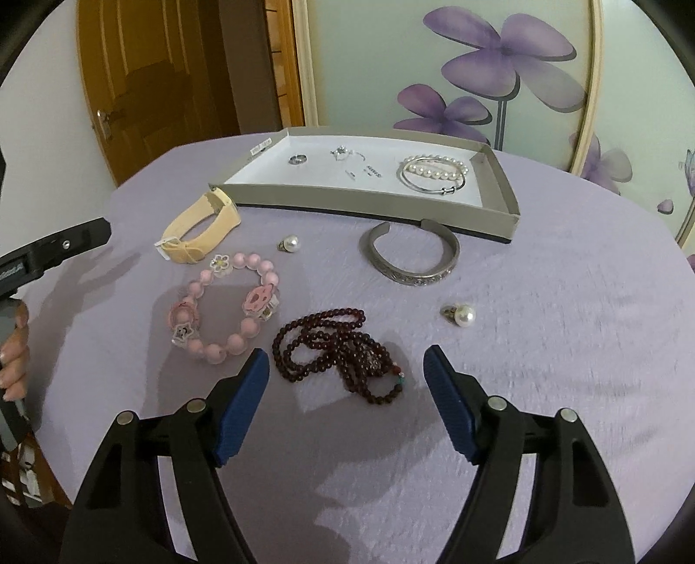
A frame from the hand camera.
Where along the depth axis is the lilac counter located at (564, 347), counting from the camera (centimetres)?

12.6

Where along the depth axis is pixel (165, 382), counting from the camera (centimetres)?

12.8

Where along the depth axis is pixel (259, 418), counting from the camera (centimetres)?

11.6

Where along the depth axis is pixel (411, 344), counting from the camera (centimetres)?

14.1

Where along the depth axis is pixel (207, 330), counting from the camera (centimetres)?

15.3

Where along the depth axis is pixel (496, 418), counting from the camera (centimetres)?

6.3

